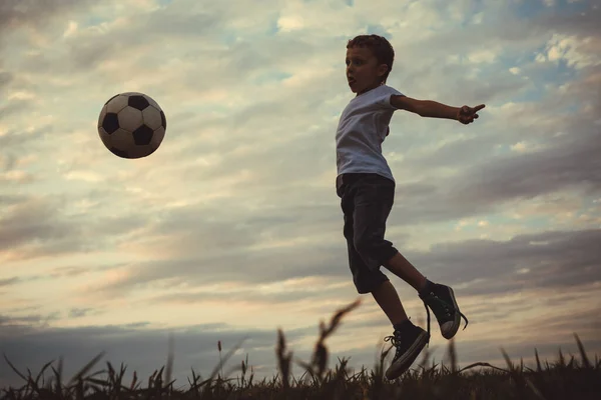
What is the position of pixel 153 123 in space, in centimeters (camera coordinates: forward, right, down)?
(801, -194, -101)

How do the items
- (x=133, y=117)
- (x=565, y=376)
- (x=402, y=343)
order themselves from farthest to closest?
(x=133, y=117)
(x=402, y=343)
(x=565, y=376)

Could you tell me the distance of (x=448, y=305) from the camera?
5.75 meters

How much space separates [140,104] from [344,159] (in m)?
3.29

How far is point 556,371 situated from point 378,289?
2.56m

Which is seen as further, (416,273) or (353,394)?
(416,273)

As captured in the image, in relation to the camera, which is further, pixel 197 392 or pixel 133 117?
pixel 133 117

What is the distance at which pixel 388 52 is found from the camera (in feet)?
21.5

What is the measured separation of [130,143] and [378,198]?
3.67m

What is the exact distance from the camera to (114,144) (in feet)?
26.0

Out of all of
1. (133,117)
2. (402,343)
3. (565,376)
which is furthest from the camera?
(133,117)

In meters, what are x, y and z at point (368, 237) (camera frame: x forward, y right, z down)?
(5.73, 0.64, 0.36)

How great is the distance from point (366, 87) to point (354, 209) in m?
1.33

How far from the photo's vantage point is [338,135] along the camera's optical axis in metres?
6.38

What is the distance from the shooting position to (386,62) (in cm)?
653

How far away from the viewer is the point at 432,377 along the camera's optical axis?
4.46 metres

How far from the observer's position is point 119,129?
786cm

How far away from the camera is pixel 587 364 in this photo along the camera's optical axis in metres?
2.76

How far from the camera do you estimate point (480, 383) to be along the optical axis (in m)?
4.37

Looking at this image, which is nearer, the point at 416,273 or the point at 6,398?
the point at 6,398

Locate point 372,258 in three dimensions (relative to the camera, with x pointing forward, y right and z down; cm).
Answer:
(572, 68, 55)

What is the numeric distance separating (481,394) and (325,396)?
1805mm

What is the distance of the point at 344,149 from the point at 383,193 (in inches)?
26.2
